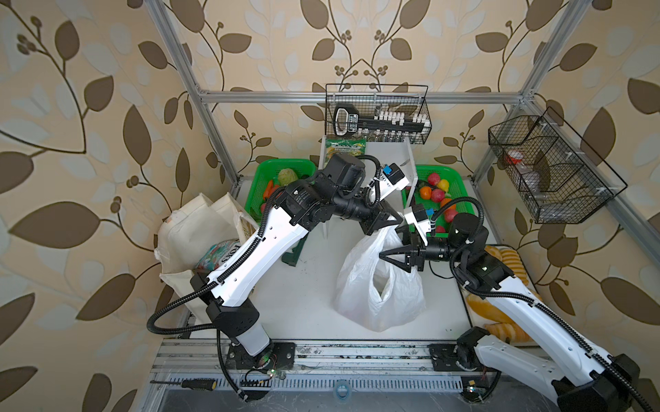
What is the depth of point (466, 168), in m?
1.22
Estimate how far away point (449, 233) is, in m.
0.55
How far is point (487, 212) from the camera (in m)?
1.16
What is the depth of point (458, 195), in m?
1.07
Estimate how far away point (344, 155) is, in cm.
45.2
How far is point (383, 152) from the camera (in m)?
0.83
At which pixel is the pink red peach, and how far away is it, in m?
(438, 195), 1.082 m
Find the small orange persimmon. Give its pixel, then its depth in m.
(426, 192), 1.103 m
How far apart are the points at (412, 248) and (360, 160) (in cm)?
22.9
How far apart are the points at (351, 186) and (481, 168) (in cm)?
96.5
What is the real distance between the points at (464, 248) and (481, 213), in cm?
10.3
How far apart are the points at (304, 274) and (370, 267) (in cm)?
36.9
